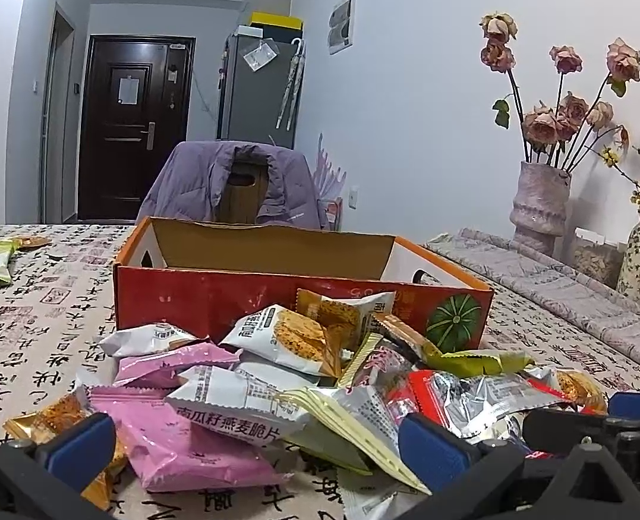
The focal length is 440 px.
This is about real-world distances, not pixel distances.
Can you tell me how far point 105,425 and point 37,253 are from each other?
550 mm

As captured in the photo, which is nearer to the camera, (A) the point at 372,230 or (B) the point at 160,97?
(A) the point at 372,230

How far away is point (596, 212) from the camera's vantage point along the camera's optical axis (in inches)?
34.61

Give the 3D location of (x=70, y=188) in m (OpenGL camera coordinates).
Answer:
(-2.570, 0.810, -4.097)

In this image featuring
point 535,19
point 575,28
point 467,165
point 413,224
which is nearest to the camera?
point 575,28

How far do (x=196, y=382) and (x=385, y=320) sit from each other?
18.5 cm

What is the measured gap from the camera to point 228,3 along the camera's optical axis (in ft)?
13.84

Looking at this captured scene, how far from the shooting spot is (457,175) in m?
1.43

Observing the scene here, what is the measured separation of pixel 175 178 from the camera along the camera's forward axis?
132.4 centimetres

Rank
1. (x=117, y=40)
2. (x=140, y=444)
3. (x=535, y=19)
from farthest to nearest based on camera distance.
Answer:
(x=117, y=40), (x=535, y=19), (x=140, y=444)

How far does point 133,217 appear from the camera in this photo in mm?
4575

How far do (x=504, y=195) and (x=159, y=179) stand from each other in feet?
3.44

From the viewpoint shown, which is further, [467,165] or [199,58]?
[199,58]

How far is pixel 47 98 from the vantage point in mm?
3099

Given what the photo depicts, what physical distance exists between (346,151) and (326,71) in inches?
27.48

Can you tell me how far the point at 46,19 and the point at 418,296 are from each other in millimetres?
3582

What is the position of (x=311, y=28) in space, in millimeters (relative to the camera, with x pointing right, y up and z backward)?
(-15, 1704, -2955)

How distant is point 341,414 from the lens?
0.21 metres

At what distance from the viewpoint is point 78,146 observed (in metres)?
4.17

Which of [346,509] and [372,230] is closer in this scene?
[346,509]

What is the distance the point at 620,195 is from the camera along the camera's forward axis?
0.81 metres

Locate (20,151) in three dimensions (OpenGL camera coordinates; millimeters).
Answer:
(-2001, 811, -2481)

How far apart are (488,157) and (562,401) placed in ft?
3.76
